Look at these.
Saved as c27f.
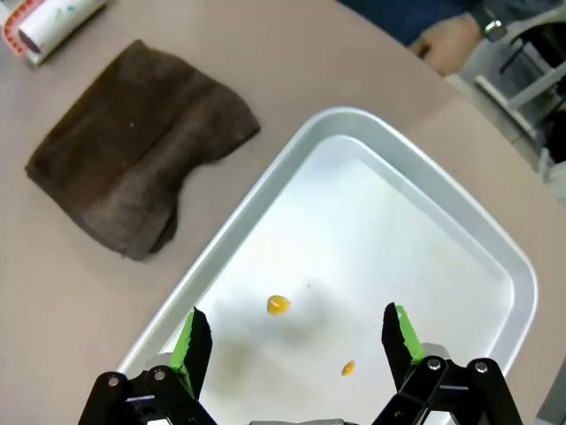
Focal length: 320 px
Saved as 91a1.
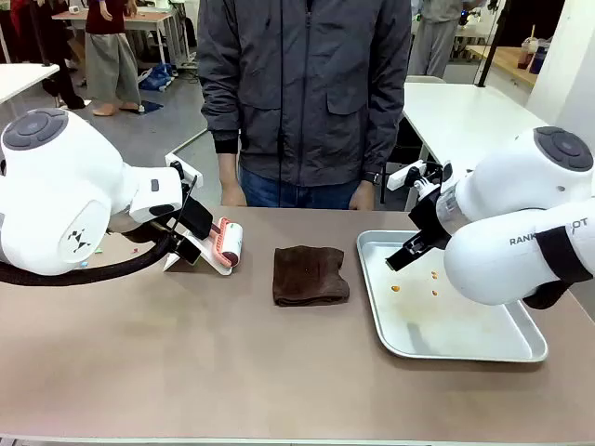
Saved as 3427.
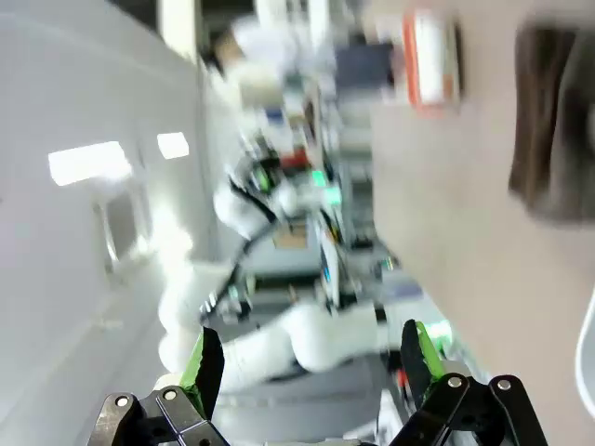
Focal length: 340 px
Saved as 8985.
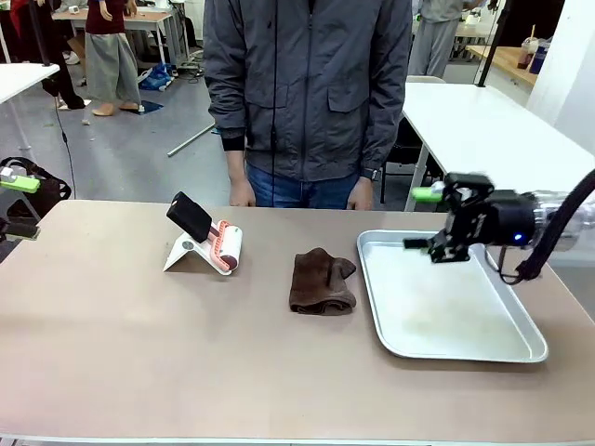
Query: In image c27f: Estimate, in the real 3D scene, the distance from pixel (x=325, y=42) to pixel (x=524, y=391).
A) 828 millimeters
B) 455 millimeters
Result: B
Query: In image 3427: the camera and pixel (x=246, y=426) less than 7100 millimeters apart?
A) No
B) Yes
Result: B
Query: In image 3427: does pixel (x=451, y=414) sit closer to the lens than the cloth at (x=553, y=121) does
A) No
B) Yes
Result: B
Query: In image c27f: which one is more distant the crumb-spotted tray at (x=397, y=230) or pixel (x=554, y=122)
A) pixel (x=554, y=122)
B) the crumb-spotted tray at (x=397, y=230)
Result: A
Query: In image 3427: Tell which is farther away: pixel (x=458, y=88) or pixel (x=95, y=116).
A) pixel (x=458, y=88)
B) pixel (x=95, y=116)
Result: B
